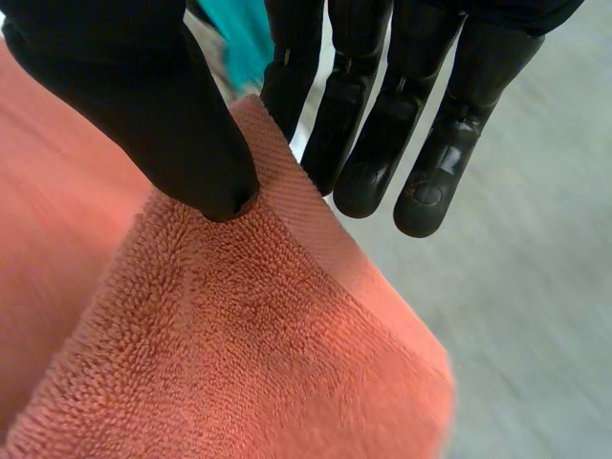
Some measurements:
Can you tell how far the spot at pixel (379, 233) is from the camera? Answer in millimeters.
That's 685mm.
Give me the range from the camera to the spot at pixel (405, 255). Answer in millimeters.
Depth: 641mm.
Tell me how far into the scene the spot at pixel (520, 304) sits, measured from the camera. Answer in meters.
Estimated at 0.520m.
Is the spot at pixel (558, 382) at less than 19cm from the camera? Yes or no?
No
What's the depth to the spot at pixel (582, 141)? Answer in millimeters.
Looks like 552mm.
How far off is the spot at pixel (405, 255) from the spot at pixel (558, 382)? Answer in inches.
10.6in
